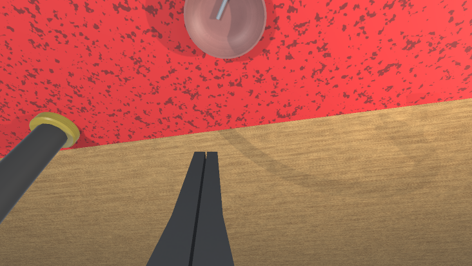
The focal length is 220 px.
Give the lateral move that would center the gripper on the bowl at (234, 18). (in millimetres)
Centering the tool tip on the bowl calls for a sideways translation of 20 mm to the right.
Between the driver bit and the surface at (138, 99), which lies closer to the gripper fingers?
The jaws are nearer to one of the driver bit and the surface at (138, 99), namely the driver bit.
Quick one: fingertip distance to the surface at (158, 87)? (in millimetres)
Straight-line range from the fingertips to the surface at (158, 87): 349 mm.
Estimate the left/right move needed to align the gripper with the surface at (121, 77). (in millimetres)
The horizontal offset in the image from the tool tip to the surface at (121, 77) is 188 mm to the left.
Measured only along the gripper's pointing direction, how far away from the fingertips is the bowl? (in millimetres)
The along-axis distance from the fingertips to the bowl works out to 288 mm.
